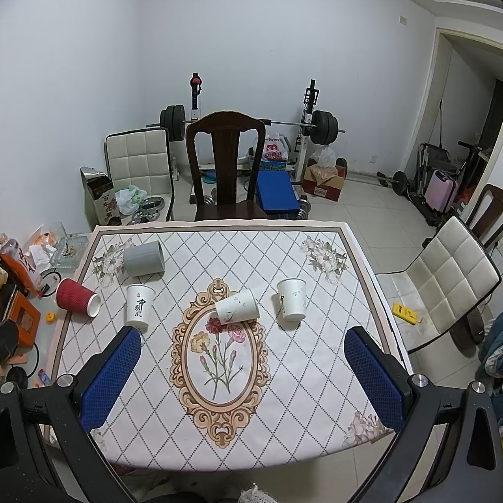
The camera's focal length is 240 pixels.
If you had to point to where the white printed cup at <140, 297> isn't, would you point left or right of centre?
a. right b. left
a
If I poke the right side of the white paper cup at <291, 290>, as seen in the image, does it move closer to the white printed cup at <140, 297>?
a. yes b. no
a
